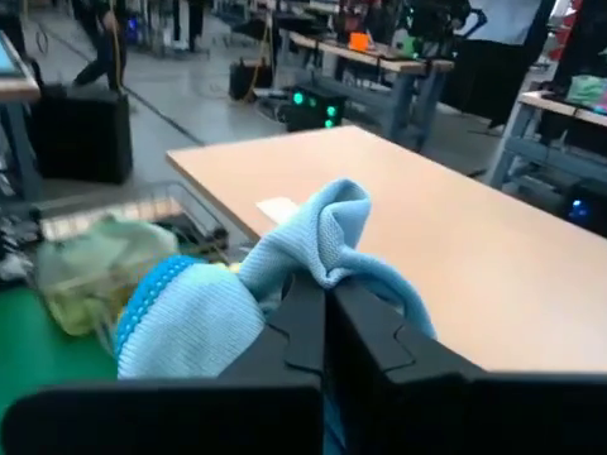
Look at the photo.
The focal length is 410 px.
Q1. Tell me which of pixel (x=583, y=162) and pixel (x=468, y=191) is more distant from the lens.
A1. Pixel (x=583, y=162)

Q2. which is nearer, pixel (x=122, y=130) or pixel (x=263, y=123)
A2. Pixel (x=122, y=130)

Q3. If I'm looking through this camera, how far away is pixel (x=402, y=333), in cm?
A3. Around 7 centimeters

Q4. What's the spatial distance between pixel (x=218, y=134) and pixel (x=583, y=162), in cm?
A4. Around 263 centimeters

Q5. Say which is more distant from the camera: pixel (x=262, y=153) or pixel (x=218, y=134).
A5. Pixel (x=218, y=134)

